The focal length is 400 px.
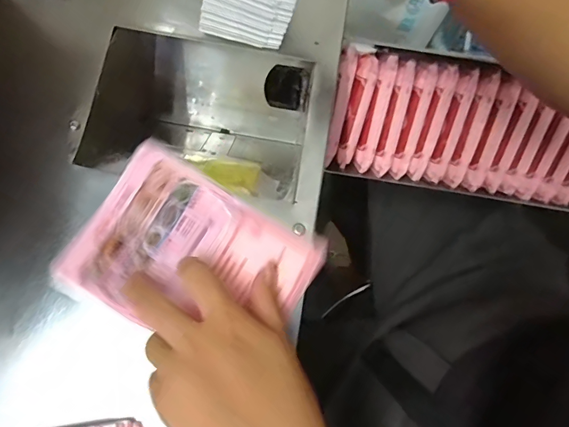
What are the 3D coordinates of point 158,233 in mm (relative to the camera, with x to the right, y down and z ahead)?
(-94, 15, 296)

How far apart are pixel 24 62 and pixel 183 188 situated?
202mm

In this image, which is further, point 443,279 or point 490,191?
point 443,279

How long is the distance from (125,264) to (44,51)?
226 mm

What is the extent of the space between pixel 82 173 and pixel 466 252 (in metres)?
0.418

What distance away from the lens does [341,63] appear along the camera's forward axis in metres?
0.386

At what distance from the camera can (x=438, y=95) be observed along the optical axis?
401 millimetres

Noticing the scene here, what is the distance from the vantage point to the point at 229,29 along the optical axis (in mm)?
318

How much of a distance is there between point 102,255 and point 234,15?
206 millimetres

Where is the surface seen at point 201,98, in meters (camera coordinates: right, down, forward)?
(-0.100, -0.138, 0.480)

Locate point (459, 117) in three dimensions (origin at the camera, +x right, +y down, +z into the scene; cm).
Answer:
(17.1, -9.5, 41.1)

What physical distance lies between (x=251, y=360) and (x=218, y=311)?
35 mm

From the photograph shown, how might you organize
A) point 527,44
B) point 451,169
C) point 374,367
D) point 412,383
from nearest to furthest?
point 527,44 < point 412,383 < point 374,367 < point 451,169

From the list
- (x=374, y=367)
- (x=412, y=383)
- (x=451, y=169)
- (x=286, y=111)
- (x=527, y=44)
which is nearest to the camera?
(x=527, y=44)

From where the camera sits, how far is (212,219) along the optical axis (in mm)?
302

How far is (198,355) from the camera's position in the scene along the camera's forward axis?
21.8 centimetres

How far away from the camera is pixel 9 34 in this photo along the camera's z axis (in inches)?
13.39

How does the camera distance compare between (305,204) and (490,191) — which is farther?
(490,191)

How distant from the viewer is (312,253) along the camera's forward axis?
0.297 metres

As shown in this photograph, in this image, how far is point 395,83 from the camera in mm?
395

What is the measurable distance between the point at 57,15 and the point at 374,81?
0.991 feet

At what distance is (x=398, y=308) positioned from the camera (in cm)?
49.2

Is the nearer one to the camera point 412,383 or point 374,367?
point 412,383
